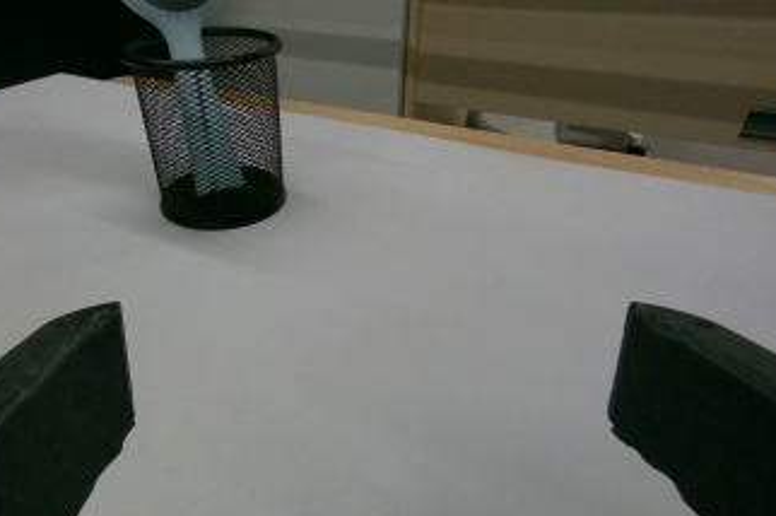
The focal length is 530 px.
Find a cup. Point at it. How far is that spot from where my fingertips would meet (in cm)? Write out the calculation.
Where the fingertips would meet: at (363, 319), depth ≈ 11.2 cm
Cup: at (215, 129), depth ≈ 28.6 cm
Forward = object depth - fingertip depth = 28.6 - 11.2 = 17.4 cm
Right of the fingertips ≈ -6.7 cm
Down from the fingertips ≈ -9.4 cm
Total distance = √(forward² + right² + down²) = √(17.4² + (-6.7)² + (-9.4)²) = 20.9 cm
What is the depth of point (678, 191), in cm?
34.6
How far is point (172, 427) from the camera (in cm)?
19.8
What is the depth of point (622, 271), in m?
0.272
